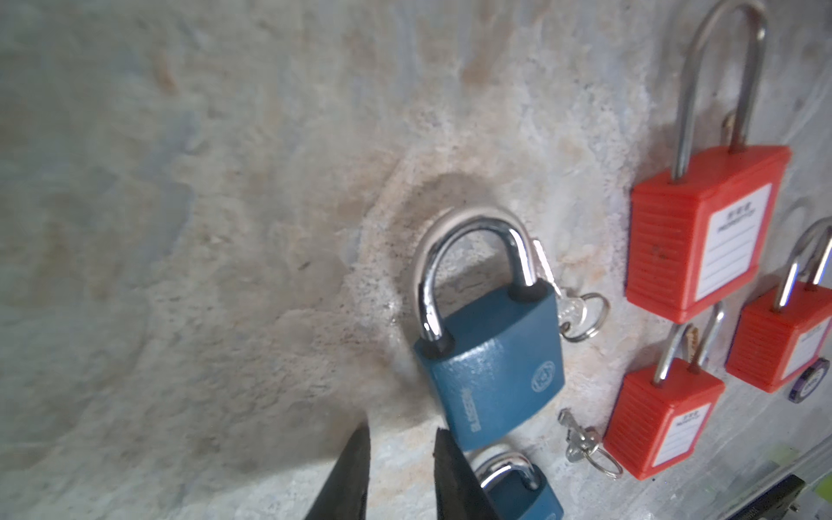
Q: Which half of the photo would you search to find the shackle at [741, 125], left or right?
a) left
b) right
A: b
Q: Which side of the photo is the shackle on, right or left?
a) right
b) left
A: a
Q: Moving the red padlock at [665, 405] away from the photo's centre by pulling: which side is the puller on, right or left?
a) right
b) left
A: a
